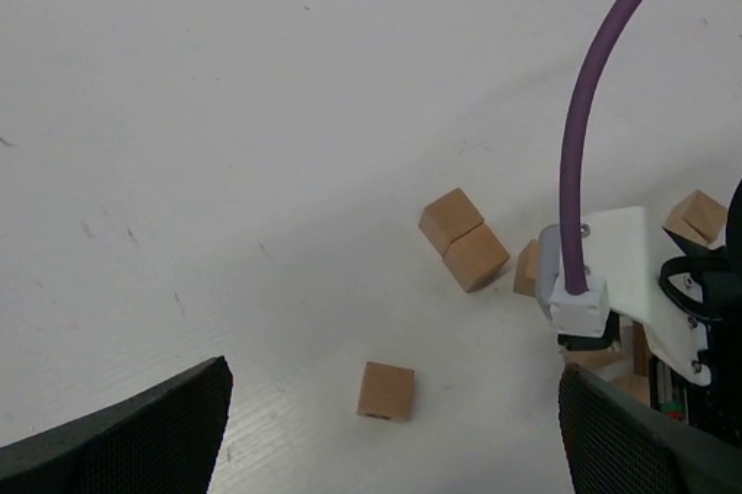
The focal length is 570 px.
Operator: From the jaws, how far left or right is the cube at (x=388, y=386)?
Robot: left by 0.010 m
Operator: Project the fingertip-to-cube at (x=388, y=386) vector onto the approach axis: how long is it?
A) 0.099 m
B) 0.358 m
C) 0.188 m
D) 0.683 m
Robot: A) 0.099 m
